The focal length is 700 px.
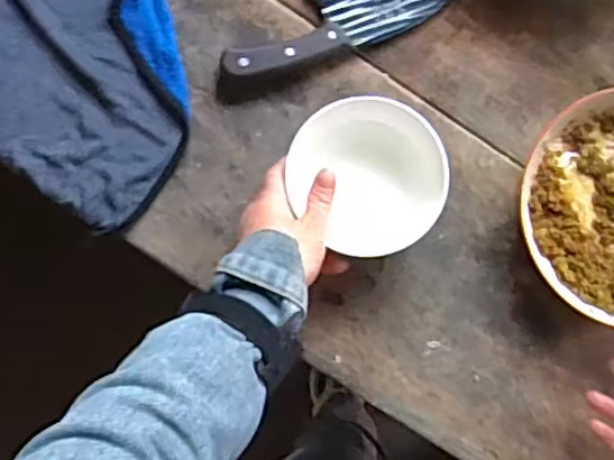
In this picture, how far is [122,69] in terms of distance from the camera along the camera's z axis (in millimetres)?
628

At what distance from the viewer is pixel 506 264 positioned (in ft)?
2.01

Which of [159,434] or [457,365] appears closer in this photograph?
[159,434]

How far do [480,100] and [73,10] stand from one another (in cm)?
37.2

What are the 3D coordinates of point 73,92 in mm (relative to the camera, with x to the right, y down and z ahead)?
(-202, -123, 634)

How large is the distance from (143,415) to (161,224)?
9.77 inches

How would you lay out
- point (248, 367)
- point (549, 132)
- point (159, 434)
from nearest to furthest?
1. point (159, 434)
2. point (248, 367)
3. point (549, 132)

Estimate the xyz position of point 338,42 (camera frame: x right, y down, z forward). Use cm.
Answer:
(2.9, -16.6, 60.0)

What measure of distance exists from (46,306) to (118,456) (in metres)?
1.36

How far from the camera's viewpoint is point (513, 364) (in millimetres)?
617

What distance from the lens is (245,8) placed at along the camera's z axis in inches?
24.60

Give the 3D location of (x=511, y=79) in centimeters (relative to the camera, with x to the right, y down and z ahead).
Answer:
(18.9, -13.9, 61.2)

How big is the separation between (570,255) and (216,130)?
1.086ft

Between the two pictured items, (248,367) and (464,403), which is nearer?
(248,367)

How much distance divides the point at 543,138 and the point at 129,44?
0.38m

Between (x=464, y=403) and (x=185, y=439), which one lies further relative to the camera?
(x=464, y=403)

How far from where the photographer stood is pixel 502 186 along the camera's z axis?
24.03 inches

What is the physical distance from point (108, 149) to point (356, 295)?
25.0 centimetres

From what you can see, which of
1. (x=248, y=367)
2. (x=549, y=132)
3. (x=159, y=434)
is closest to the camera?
(x=159, y=434)

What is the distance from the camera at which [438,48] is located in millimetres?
615

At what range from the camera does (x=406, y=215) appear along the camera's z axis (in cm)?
56.3

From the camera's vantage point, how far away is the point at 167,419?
0.41 metres

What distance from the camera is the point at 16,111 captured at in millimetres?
636
